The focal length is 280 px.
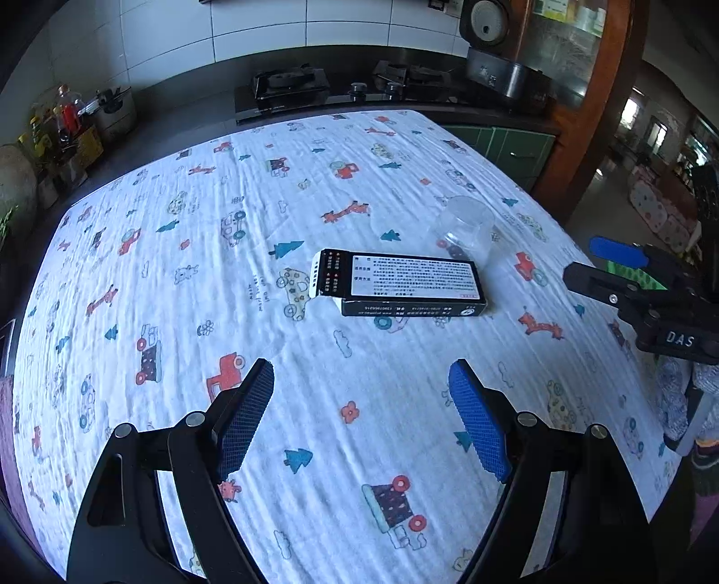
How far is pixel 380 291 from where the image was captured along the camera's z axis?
196 millimetres

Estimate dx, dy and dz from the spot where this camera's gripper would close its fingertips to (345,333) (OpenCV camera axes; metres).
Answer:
(-0.012, -0.004, 0.066)

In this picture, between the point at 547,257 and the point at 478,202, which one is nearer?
the point at 478,202

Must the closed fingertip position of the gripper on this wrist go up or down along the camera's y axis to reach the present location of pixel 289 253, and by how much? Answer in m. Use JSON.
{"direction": "up", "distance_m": 0.067}

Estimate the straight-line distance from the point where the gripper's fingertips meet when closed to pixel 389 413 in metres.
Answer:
0.06

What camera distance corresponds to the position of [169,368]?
0.17 m

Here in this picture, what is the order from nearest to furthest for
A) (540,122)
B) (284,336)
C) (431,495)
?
(431,495)
(284,336)
(540,122)

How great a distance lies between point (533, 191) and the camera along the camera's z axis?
1014 millimetres

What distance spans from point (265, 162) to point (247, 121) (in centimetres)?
25.5

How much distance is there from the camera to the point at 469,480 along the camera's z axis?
137 mm

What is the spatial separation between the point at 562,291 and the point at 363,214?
0.736 ft

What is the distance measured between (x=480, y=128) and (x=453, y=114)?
115 millimetres

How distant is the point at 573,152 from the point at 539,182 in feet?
0.76

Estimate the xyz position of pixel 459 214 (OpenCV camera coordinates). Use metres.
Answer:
(0.079, -0.061, 0.209)

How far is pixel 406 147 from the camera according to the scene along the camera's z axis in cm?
37.6

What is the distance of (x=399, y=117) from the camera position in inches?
18.13

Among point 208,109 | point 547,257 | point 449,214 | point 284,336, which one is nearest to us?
point 284,336

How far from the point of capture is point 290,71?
60.3 cm

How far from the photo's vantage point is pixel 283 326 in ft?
0.64

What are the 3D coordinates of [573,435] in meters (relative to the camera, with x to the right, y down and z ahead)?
(0.069, 0.047, 0.061)

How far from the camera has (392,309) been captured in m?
0.20

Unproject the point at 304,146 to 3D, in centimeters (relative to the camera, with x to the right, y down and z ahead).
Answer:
(-8.3, -21.0, 36.1)

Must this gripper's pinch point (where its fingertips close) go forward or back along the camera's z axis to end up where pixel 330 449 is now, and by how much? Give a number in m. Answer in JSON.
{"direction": "forward", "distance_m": 0.019}

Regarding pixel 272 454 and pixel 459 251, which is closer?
pixel 272 454

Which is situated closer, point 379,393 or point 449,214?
point 379,393

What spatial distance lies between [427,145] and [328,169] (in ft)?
0.58

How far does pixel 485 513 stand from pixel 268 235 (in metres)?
0.29
